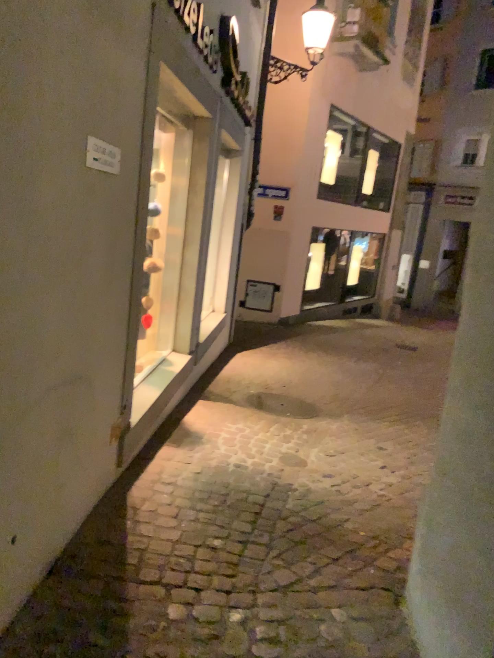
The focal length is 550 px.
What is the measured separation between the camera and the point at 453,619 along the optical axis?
1.68 metres

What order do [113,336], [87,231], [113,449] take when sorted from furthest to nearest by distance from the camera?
[113,449] > [113,336] > [87,231]

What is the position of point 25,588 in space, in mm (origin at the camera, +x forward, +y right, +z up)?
(1840, -744, -901)

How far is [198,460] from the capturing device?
10.9 ft

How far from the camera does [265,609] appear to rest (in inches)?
80.7

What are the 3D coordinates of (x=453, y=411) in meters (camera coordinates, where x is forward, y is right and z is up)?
(1.85, 0.70, -0.30)

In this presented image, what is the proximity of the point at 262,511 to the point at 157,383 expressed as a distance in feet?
4.36

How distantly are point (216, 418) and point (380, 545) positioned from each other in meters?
1.85

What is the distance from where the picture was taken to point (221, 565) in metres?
2.29

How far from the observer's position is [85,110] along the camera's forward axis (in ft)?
5.84

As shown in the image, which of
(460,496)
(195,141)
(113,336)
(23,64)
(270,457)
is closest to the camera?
(23,64)

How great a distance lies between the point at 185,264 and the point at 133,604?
2927 millimetres

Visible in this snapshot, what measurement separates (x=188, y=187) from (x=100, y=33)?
249 cm

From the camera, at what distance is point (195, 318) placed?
4.63m

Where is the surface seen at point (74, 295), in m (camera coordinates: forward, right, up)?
(1.93, -0.61, 0.09)

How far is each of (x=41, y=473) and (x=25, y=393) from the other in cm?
34

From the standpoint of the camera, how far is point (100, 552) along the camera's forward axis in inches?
88.0

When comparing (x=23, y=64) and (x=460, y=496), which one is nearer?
(x=23, y=64)

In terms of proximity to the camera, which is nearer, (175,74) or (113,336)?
(113,336)

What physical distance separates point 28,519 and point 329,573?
1255 millimetres

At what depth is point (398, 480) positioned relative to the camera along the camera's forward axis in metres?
3.30

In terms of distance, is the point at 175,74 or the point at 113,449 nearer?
the point at 113,449

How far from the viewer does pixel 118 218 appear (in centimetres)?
233
